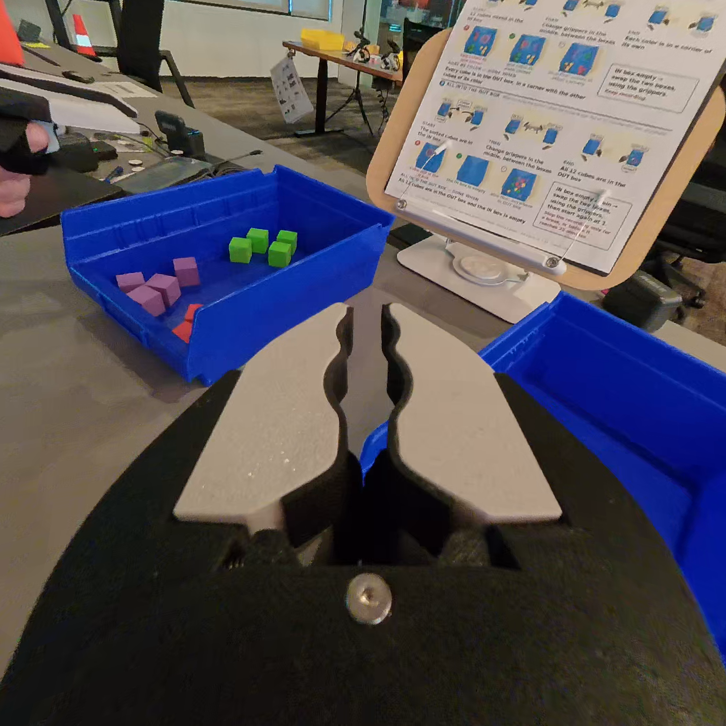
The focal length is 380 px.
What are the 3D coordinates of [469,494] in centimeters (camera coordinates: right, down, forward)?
(1.9, 2.2, 6.9)

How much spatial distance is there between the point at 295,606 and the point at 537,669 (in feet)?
0.096

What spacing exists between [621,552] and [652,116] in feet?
1.618

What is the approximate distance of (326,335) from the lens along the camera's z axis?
108 mm

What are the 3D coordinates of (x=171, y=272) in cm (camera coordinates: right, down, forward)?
(-24.3, -11.8, 48.2)

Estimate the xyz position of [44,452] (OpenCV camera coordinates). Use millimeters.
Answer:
(-246, 67, 307)

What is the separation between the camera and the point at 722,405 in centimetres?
32.7

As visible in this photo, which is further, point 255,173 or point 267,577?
point 255,173

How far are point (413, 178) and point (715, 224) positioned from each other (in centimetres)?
189.3

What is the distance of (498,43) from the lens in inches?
16.57

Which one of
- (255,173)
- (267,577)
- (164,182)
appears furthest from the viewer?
(164,182)

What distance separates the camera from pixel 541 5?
405 millimetres

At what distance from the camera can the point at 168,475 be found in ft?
0.236

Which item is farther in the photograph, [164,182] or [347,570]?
[164,182]

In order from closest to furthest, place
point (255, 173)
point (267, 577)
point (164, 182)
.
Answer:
point (267, 577), point (255, 173), point (164, 182)

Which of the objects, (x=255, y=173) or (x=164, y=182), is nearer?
(x=255, y=173)

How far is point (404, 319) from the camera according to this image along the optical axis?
4.54 inches

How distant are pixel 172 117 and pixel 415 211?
0.677 m

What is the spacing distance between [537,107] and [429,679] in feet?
1.724

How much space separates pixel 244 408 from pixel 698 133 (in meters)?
0.510

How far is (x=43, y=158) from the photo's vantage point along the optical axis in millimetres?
270

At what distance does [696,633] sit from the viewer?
0.053 m

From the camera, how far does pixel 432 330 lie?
11.1 cm
